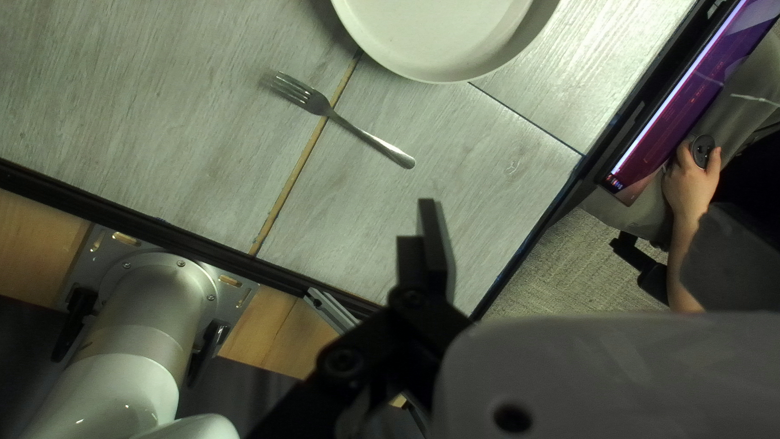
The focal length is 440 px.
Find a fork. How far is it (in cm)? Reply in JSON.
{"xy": [302, 95], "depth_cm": 45.6}
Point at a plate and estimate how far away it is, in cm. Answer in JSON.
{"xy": [443, 42], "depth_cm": 45.9}
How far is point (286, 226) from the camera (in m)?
0.514
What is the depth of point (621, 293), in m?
1.683
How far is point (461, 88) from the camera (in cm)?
48.7
